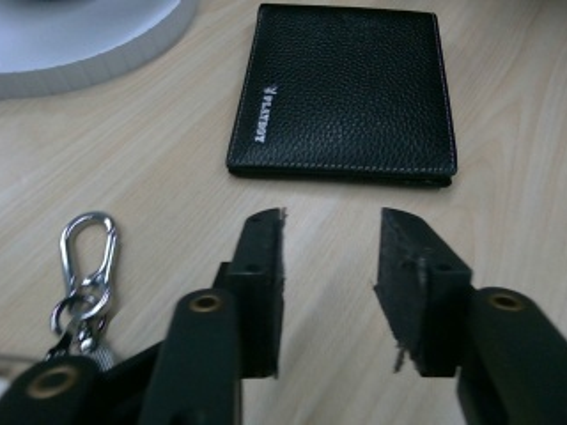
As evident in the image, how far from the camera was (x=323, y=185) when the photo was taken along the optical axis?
0.570ft

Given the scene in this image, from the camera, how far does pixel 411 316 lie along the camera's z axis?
0.263 feet

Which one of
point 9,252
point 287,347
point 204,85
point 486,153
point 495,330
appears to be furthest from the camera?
point 204,85

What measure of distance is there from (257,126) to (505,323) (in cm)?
13.6

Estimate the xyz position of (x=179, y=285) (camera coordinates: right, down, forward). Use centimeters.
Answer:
(-4.0, 2.8, 15.0)

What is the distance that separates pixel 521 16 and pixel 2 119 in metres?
0.311

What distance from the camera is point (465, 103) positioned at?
0.661 feet

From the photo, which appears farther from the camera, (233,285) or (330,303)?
(330,303)

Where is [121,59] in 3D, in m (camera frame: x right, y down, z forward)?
(-0.086, -0.082, 0.209)

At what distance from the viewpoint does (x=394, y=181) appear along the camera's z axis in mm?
169

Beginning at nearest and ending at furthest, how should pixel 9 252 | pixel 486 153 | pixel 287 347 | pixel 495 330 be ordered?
1. pixel 495 330
2. pixel 287 347
3. pixel 9 252
4. pixel 486 153

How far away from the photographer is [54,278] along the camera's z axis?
0.152 meters

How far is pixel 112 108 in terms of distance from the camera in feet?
0.660

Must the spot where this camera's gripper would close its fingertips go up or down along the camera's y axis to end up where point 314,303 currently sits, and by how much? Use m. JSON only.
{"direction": "down", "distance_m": 0.027}

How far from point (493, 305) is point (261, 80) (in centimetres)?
15.7

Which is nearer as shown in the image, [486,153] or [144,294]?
[144,294]

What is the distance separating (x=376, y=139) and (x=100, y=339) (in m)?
0.135

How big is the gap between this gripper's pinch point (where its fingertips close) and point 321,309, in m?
0.042

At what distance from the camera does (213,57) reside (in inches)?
8.77

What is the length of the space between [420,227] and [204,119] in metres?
0.137

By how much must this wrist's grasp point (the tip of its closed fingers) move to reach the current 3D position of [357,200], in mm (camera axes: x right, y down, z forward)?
(18, -13, 56)

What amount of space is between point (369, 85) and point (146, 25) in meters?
0.127

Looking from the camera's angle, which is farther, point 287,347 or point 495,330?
point 287,347

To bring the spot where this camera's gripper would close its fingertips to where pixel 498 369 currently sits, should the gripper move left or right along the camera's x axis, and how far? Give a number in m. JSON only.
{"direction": "right", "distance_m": 0.018}

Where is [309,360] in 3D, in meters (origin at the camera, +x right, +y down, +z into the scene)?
(0.009, 0.052, 0.134)

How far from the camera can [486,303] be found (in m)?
0.069

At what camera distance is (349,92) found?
185 mm
